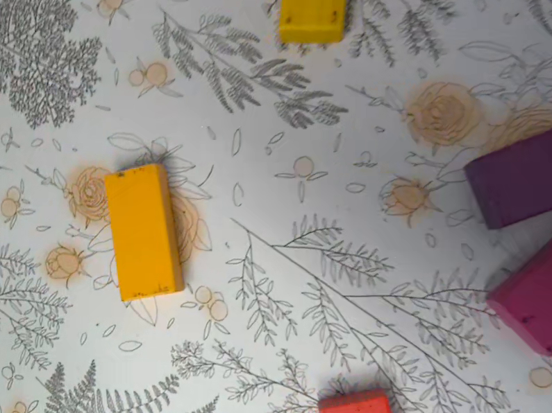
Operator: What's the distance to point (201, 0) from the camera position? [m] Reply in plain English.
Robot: I'd estimate 0.251 meters.
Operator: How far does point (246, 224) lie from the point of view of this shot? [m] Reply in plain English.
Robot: 0.235 meters from the camera.
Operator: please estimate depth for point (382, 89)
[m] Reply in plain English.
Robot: The depth is 0.241 meters.
